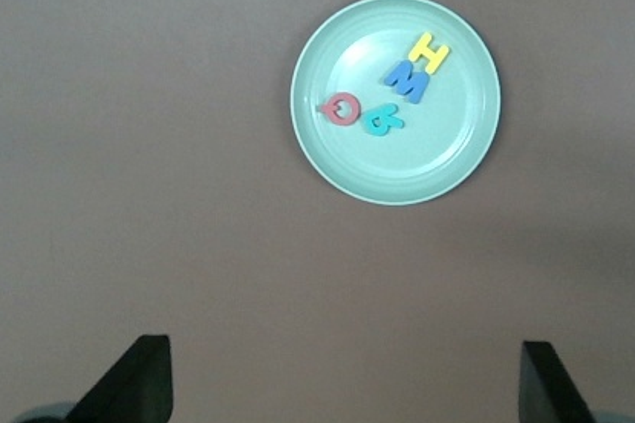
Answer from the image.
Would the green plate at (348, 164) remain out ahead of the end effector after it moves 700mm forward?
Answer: No
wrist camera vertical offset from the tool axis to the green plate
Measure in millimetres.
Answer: up by 6
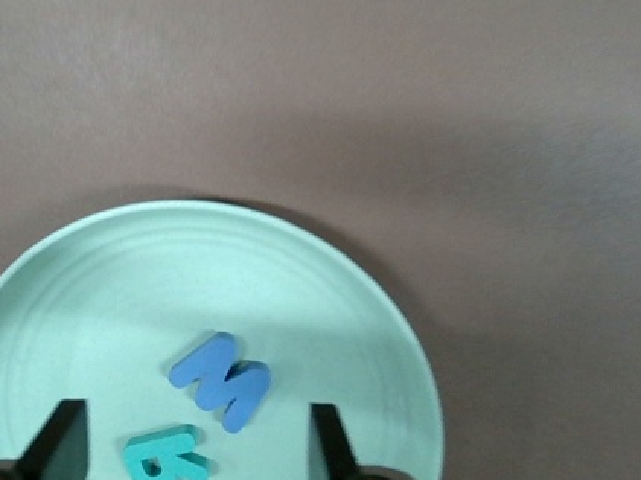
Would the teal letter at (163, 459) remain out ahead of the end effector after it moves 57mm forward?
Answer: Yes
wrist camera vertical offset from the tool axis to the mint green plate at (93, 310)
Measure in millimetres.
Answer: up by 18
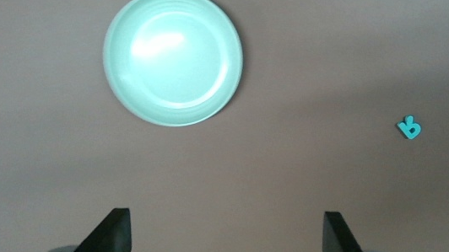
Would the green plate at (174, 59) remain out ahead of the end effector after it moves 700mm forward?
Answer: No
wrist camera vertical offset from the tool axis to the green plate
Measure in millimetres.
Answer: up by 100
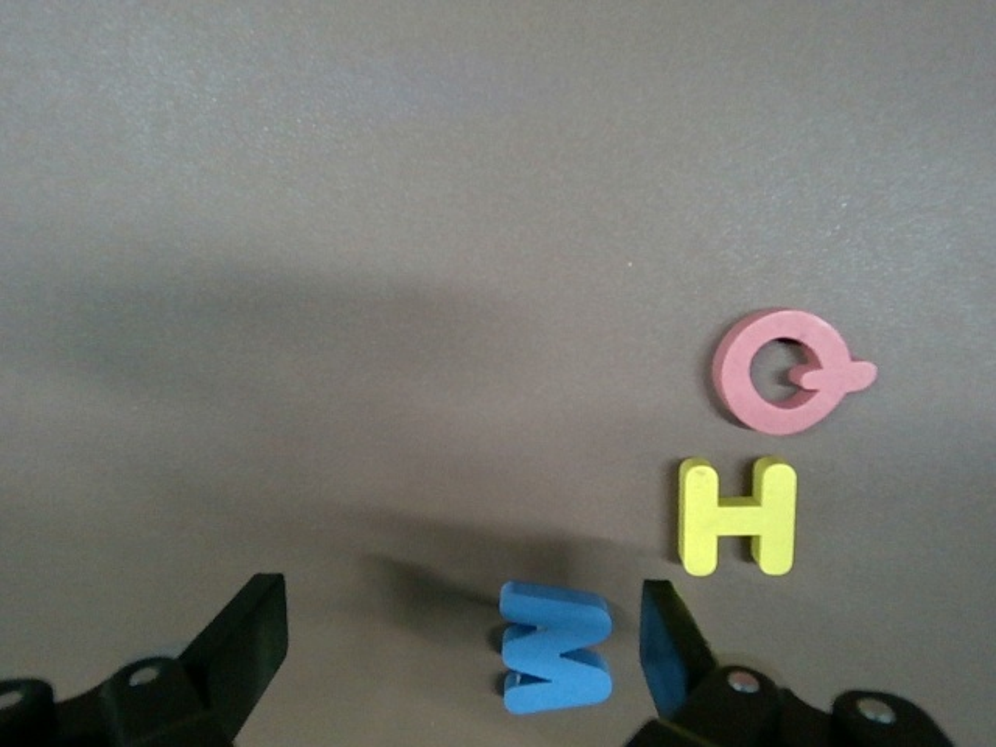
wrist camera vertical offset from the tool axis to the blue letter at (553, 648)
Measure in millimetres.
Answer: down by 11
